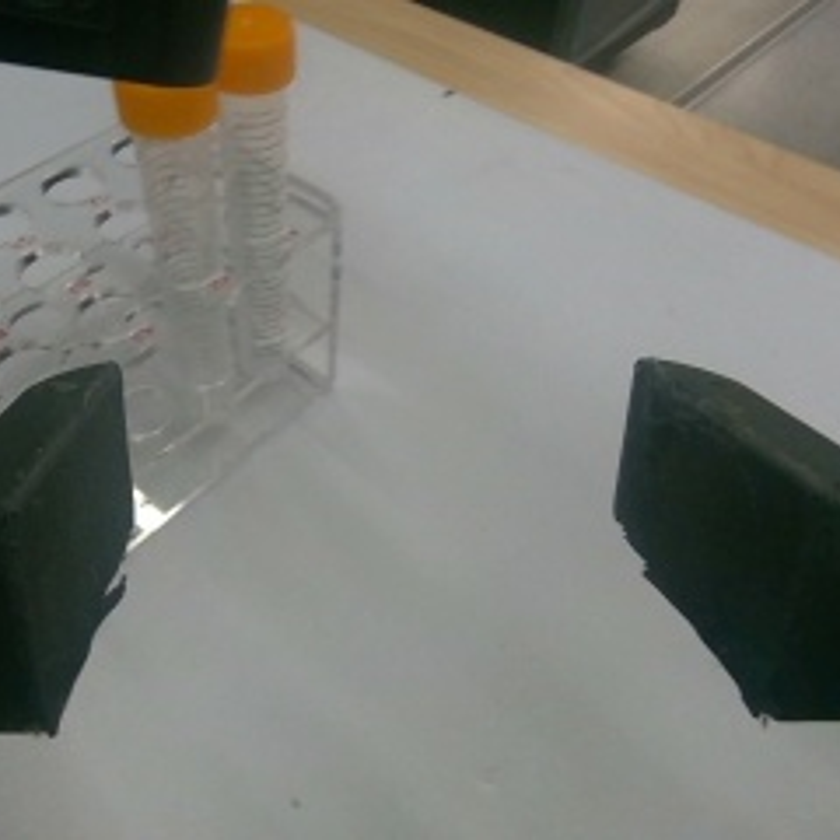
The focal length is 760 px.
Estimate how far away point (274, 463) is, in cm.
23.7
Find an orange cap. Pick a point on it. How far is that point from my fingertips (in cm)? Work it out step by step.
Where the fingertips would meet: at (381, 464), depth ≈ 11.2 cm
Orange cap: at (166, 113), depth ≈ 14.8 cm
Forward = object depth - fingertip depth = 14.8 - 11.2 = 3.6 cm
Right of the fingertips ≈ -3.9 cm
Down from the fingertips ≈ -6.6 cm
Straight-line distance = sqrt(forward^2 + right^2 + down^2) = sqrt(3.6^2 + (-3.9)^2 + (-6.6)^2) = 8.5 cm
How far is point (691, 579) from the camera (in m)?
0.087
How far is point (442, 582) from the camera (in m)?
0.212
